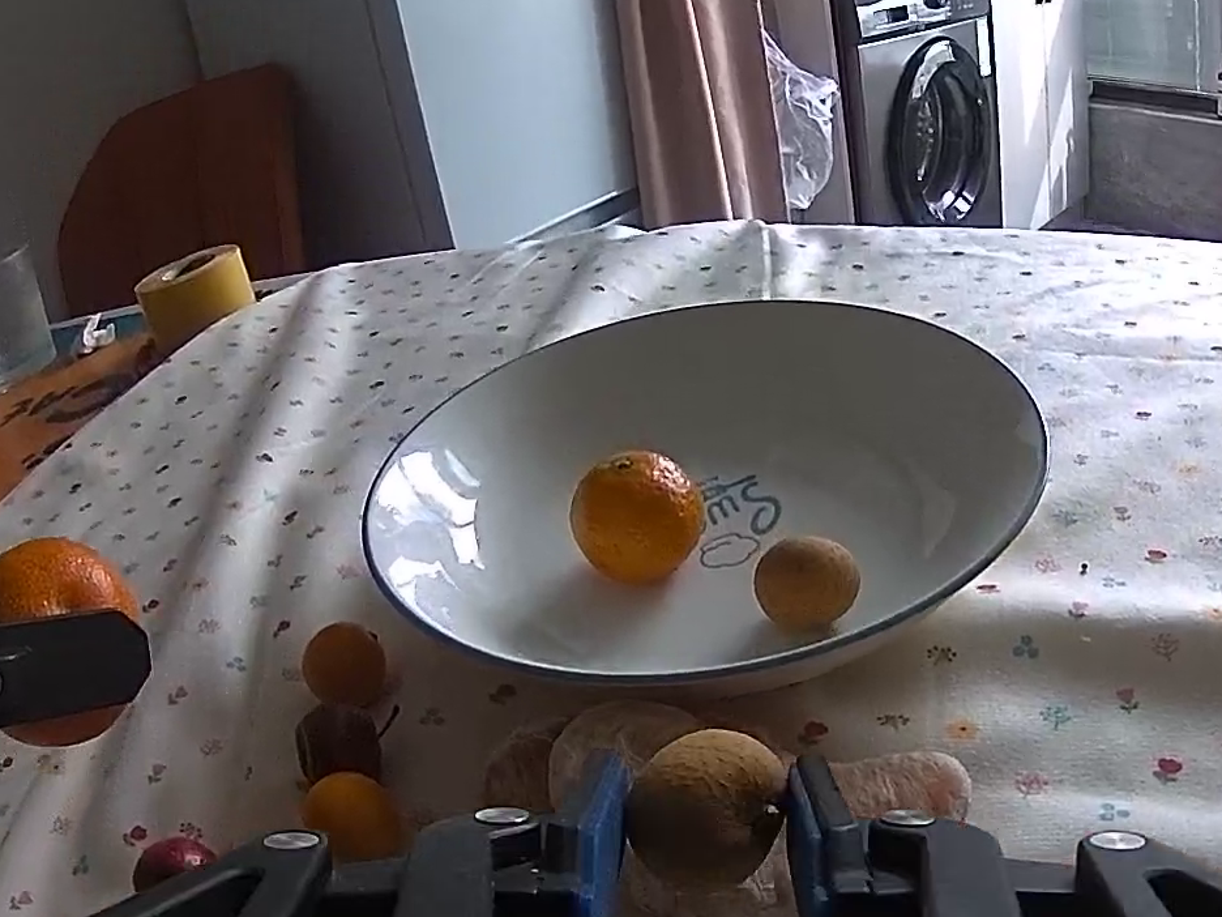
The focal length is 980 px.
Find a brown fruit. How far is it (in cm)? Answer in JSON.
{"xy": [341, 666], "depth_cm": 25.9}
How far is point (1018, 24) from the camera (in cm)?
198.6
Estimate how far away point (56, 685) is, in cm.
13.8
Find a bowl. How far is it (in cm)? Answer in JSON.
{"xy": [877, 430], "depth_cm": 32.2}
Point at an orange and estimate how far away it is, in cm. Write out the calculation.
Location: (637, 512)
Opposite edges: (589, 469), (682, 562)
Apparent size = √((682 - 589)² + (562 - 469)²) = 132 px
Physical size ≈ 3.8 cm
Depth = focal length · physical size / apparent size = 980 · 3.8 / 132 = 28.2 cm
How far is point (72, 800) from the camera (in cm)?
24.4
